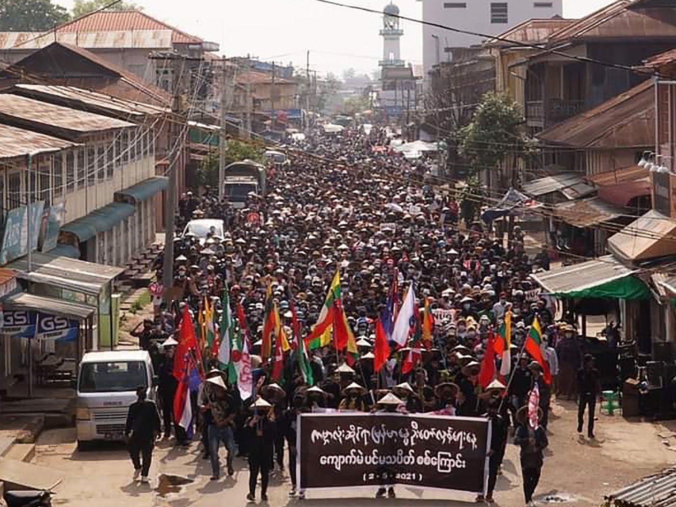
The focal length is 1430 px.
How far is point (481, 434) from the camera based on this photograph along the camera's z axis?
1703 cm

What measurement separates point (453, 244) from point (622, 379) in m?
15.6

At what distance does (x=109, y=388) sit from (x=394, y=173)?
153 ft

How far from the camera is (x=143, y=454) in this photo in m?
18.7

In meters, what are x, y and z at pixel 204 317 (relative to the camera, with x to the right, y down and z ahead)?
(-2.27, 1.08, 24.37)

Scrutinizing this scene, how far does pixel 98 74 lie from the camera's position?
6080 centimetres

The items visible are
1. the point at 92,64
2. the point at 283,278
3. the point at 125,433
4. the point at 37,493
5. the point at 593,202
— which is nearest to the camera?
the point at 37,493

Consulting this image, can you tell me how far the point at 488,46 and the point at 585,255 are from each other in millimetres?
28741

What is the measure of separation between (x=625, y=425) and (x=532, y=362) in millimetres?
2720

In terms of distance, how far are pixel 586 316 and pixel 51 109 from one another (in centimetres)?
1404

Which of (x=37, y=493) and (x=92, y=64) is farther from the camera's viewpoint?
(x=92, y=64)

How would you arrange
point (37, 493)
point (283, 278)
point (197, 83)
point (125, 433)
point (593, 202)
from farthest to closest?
point (197, 83)
point (593, 202)
point (283, 278)
point (125, 433)
point (37, 493)

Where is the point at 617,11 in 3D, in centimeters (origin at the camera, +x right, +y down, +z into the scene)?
(949, -819, 4861)

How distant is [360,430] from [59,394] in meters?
9.75

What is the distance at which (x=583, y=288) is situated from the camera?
25866mm

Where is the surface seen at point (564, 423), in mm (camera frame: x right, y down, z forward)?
(3574, 2676, 22630)

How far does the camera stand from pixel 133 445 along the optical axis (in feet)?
62.0

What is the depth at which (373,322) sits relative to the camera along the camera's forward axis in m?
25.8

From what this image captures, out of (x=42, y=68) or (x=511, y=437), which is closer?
(x=511, y=437)

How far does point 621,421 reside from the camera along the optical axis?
22632 mm

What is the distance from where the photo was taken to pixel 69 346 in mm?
28961

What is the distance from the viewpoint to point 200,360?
21919 mm
